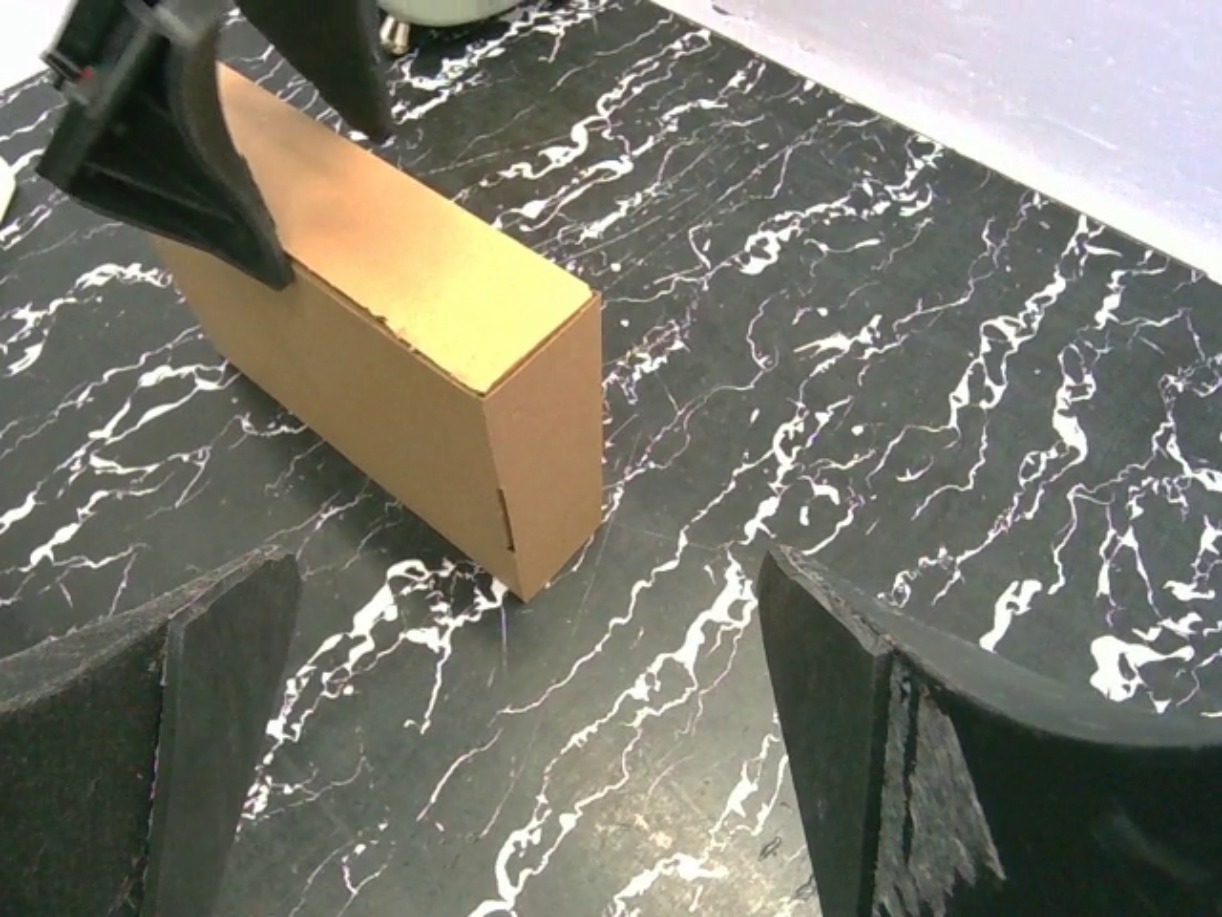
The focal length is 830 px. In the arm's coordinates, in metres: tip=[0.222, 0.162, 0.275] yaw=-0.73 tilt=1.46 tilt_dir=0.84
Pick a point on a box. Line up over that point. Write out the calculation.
Box: pixel (421, 344)
Spot straight below the gripper: (569, 830)
Gap right in the picture ≈ -0.042 m
Gap up in the picture ≈ 0.123 m
Picture right, in the arm's axes = (cos(yaw), sin(yaw)) = (cos(-0.73), sin(-0.73)) = (0.745, -0.667)
Picture up, in the arm's axes = (-sin(yaw), cos(yaw)) = (0.667, 0.745)
Move = gap right × picture right + gap up × picture up = -0.042 × (0.745, -0.667) + 0.123 × (0.667, 0.745) = (0.051, 0.120) m
Goal = tip + move = (0.222, 0.162) + (0.051, 0.120) = (0.273, 0.282) m
Distance to move = √(0.051² + 0.120²) = 0.130 m
Lined up already (within 0.02 m)? 0.130 ≥ 0.02, so no
